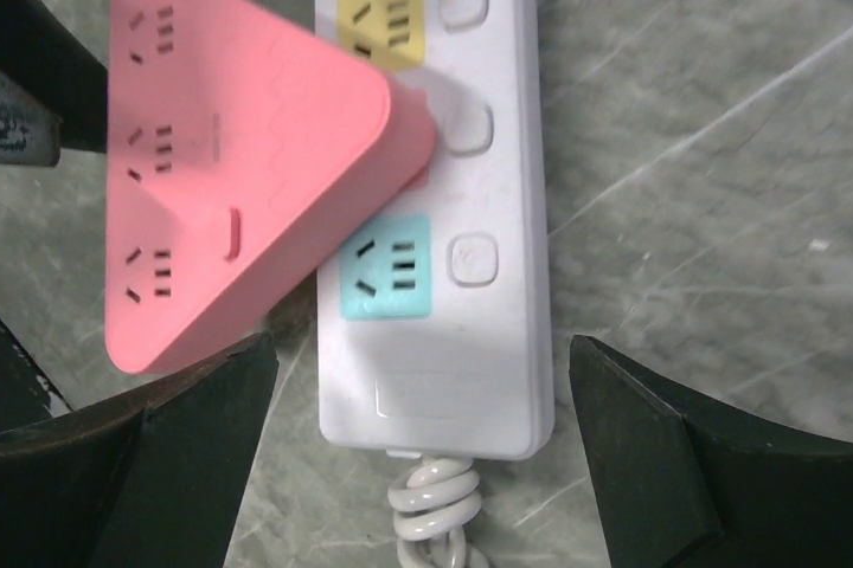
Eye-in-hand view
(1) Which direction, left or right, would the pink power strip at (271, 139) need to go to end up on the other side of the white power strip at (435, 337) as seen by the camera?
(1) left
(2) right
Solution: (2)
(2) With x counting up from the image's left edge, would assigning the white power strip at (435, 337)'s x to the pink power strip at (271, 139) by mistake give an x that is too small or too large?
(1) too small
(2) too large
Solution: (2)
